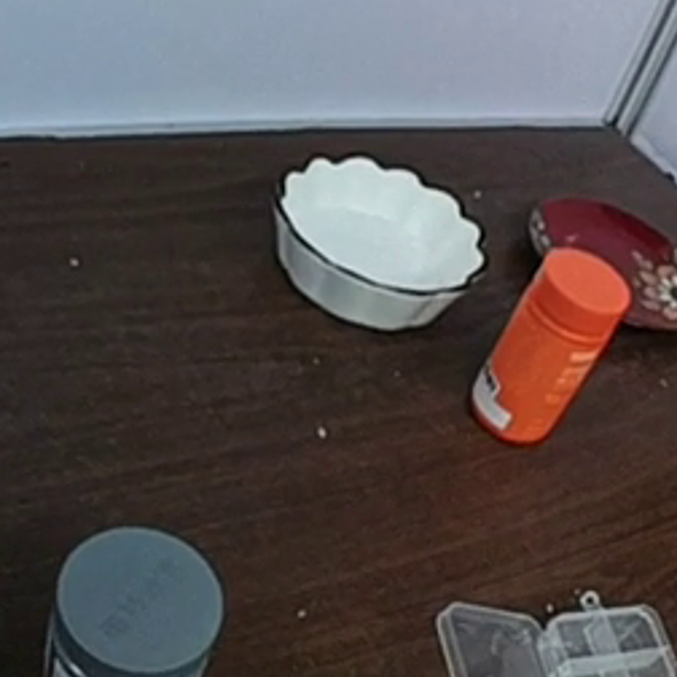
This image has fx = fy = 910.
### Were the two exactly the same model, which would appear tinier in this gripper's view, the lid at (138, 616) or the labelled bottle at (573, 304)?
The labelled bottle

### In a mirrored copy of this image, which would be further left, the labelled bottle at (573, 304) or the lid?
The labelled bottle

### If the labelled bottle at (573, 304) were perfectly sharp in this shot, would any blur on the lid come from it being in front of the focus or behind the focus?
In front of the focus

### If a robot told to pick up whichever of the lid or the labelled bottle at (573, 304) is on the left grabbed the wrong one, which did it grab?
The labelled bottle

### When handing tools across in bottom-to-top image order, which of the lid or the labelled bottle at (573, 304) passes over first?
The lid

